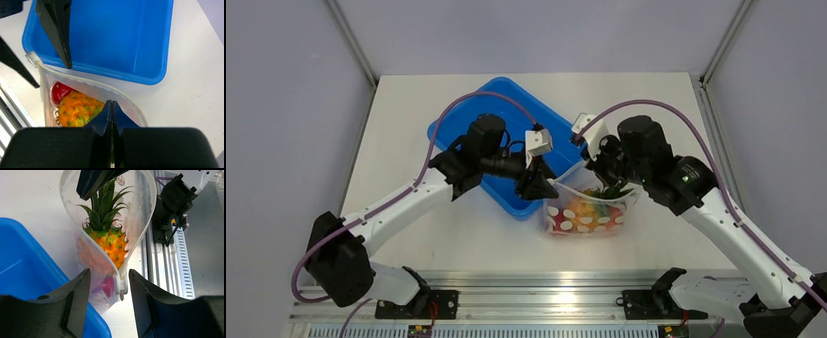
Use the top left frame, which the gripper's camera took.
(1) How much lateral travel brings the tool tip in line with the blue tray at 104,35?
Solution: 2.2 centimeters to the left
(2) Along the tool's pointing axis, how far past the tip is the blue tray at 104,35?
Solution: approx. 30.8 centimeters
